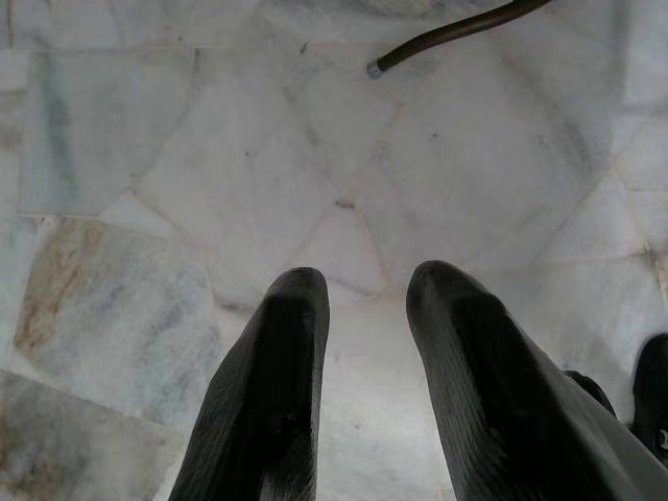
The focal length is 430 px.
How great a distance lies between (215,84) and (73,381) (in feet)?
2.082

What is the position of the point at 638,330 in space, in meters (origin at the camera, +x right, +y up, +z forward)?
(0.454, -0.121, 0.637)

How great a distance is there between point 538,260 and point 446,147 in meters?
0.234

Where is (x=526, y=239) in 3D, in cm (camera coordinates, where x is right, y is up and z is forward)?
(30.0, 1.7, 67.2)

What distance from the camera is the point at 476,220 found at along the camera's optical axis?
2.255 feet

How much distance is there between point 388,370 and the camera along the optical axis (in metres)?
0.694

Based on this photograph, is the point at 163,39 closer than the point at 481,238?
No

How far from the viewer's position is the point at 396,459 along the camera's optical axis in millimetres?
685

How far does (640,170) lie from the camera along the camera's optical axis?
65.3 cm

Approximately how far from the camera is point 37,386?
830mm

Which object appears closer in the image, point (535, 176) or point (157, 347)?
point (535, 176)

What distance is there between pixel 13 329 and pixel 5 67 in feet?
1.775

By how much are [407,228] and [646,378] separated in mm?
420

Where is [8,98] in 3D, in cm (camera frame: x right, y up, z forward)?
(-68.2, 31.5, 87.6)

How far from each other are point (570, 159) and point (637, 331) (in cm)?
28.2

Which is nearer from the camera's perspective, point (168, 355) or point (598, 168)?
point (598, 168)

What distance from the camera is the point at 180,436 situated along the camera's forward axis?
0.765 meters

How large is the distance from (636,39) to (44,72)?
1.094m

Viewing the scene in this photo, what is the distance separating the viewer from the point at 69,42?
2.825ft

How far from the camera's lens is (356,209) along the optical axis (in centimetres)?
72.3

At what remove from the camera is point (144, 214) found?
808 millimetres
